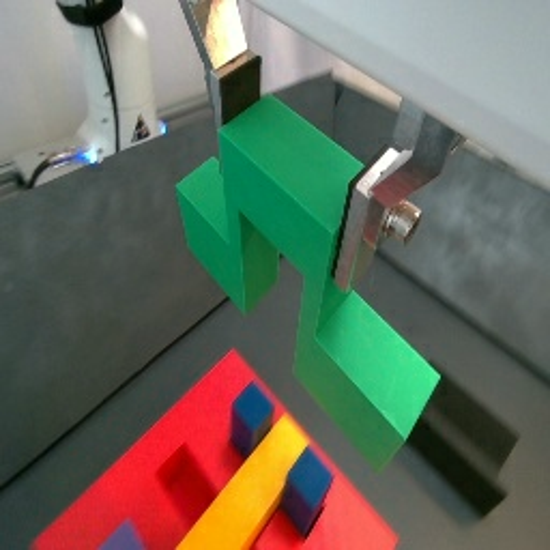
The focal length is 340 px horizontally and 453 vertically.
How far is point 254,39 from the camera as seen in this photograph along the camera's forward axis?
0.98 m

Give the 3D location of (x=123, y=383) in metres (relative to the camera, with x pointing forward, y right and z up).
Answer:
(0.434, -0.188, -0.103)

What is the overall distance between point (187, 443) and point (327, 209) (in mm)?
284

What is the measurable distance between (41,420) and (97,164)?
23.6 centimetres

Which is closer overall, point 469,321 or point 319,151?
point 319,151

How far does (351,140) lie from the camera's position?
2.323ft

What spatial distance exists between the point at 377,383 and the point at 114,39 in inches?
21.11

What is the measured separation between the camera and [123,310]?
0.43m

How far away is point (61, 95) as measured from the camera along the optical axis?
738mm

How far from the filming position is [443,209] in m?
0.60

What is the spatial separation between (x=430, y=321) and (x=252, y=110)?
504 millimetres

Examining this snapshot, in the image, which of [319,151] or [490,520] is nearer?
[319,151]

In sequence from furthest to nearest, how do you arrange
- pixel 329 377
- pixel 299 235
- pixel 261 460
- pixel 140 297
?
pixel 140 297
pixel 261 460
pixel 329 377
pixel 299 235

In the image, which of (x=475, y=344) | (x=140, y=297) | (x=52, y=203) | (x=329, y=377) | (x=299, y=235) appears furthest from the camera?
(x=475, y=344)

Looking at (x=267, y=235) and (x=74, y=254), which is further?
(x=74, y=254)

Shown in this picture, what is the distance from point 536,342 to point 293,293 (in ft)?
1.25

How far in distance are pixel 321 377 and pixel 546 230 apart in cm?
55.2

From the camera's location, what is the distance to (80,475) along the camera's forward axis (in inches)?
14.42

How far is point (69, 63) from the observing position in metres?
0.73

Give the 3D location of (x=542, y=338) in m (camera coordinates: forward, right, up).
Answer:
(0.515, 0.423, -0.071)

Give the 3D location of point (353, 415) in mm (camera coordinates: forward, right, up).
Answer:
(169, 43, -52)

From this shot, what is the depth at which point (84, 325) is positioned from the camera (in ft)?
1.32

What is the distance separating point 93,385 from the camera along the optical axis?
15.93 inches
